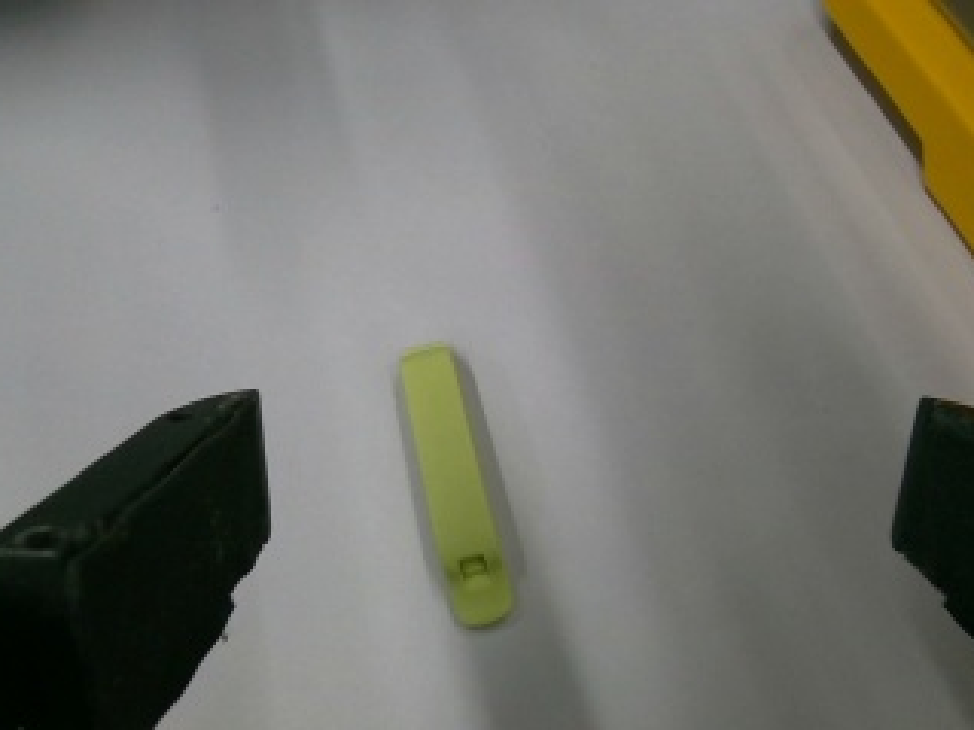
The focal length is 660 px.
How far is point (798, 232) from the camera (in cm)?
18.4
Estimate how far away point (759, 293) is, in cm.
17.6
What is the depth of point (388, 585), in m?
0.15
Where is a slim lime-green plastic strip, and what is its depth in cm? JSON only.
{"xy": [467, 539], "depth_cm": 14.3}
